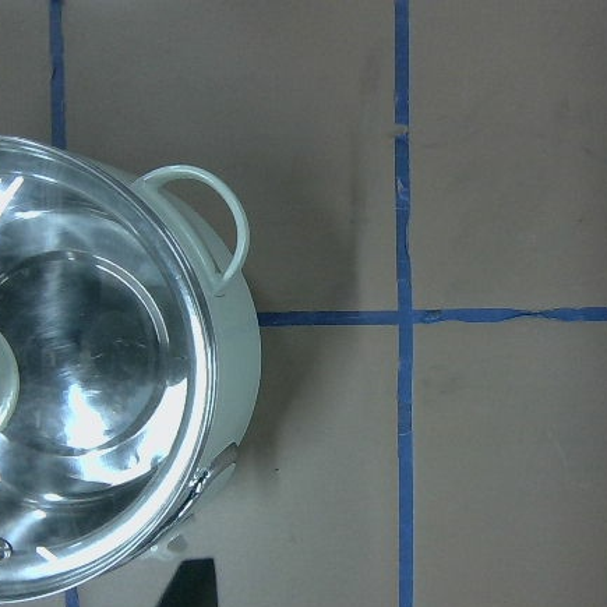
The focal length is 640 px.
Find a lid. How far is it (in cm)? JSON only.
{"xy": [80, 377], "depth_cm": 42.3}
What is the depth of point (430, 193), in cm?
45.1
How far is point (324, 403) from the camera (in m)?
0.46
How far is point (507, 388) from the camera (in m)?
0.46
